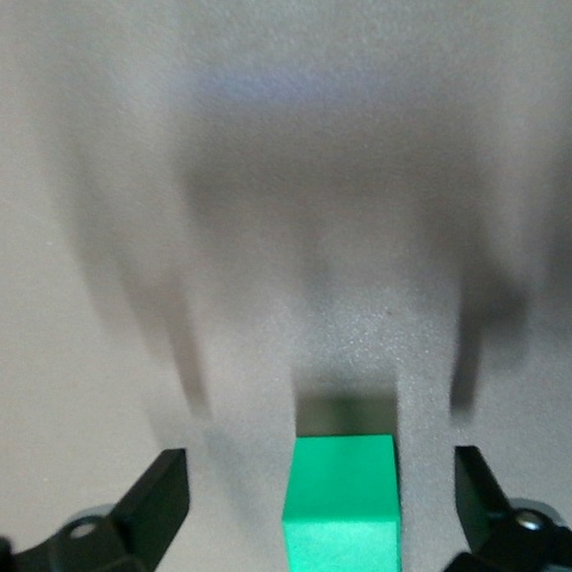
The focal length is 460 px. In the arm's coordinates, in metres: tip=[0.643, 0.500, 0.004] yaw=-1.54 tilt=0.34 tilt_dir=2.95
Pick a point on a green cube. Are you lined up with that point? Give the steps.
Green cube: at (341, 499)
Spot straight below the gripper: (321, 455)
Error right in the picture ~ 0.009 m
Error up in the picture ~ 0.009 m, after correcting for the viewing angle (in raw pixels, the point is below the landing spot)
Picture right, in the arm's axes = (cos(yaw), sin(yaw)) = (cos(-1.54), sin(-1.54)) = (0.031, -1.000)
Picture up, in the arm's axes = (-sin(yaw), cos(yaw)) = (1.000, 0.031)
Move = error right * picture right + error up * picture up = 0.009 * (0.031, -1.000) + 0.009 * (1.000, 0.031) = (0.009, -0.009) m
Target = tip + move = (0.643, 0.500) + (0.009, -0.009) = (0.652, 0.491) m
Distance to move = sqrt(0.009**2 + (-0.009)**2) = 0.013 m
Lined up (within 0.02 m)? 0.013 < 0.02, so yes
